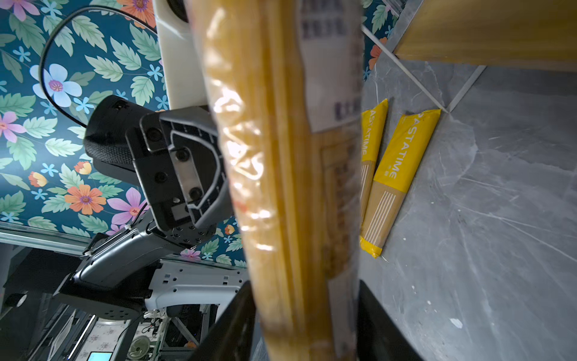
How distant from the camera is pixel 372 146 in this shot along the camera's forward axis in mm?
458

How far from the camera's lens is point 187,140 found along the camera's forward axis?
115 mm

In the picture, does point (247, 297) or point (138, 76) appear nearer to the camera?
point (247, 297)

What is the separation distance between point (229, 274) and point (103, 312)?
190mm

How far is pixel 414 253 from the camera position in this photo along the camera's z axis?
0.332 meters

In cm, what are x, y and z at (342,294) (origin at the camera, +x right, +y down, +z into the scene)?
(1.3, 3.5, 6.3)

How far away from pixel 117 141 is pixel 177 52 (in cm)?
10.1

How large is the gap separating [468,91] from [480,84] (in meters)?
0.018

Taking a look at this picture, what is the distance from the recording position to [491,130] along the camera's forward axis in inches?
11.69

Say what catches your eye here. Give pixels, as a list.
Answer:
- pack [281, 156]

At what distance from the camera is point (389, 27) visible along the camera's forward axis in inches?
25.71

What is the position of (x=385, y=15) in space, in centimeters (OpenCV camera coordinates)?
(26.2, -47.1, 63.7)

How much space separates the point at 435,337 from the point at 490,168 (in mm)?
231

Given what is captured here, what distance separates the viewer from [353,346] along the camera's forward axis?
0.061 meters

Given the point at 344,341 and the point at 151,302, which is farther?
the point at 151,302

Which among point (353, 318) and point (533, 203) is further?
point (533, 203)

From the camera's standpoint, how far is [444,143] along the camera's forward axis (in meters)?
0.350

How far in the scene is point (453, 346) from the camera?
253 mm
